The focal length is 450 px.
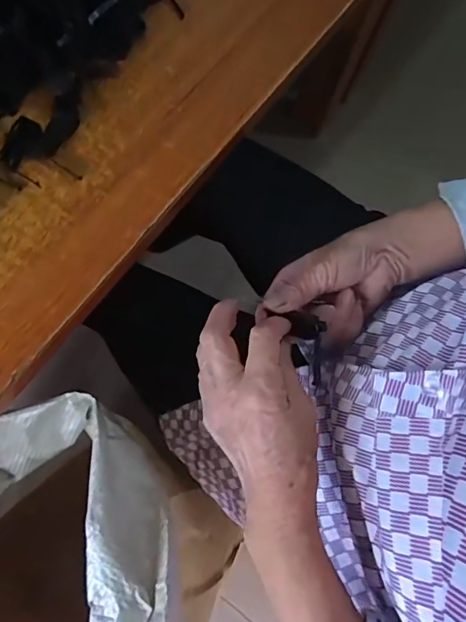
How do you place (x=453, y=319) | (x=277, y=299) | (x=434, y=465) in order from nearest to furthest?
(x=434, y=465), (x=453, y=319), (x=277, y=299)

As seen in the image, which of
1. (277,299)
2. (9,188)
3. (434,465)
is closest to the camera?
(434,465)

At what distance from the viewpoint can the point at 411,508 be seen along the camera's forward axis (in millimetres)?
272

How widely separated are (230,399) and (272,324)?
6.0 centimetres

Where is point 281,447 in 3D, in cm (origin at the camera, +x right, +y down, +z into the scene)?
(3.1, 8.6, 30.6)

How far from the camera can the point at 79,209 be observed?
39.6cm

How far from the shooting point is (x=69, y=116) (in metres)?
0.400

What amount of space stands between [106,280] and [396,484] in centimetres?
26.5

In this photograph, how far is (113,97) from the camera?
42.3 cm

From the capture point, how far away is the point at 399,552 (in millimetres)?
271

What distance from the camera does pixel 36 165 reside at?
0.404 metres

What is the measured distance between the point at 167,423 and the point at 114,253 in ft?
0.647

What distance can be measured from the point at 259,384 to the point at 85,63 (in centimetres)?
34.3

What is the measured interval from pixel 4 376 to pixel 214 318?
176 millimetres

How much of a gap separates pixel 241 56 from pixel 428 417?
1.255ft

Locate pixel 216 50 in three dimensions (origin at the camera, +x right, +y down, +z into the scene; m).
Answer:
(-0.018, -0.275, 0.448)

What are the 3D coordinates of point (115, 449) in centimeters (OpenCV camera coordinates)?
(-10.2, 11.5, 40.0)

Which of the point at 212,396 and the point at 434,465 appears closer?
the point at 434,465

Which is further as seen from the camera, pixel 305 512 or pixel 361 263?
pixel 361 263

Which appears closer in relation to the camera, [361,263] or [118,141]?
[361,263]

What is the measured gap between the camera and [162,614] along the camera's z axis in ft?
1.173

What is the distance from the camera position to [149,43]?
1.446ft

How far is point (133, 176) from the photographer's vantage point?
409 millimetres
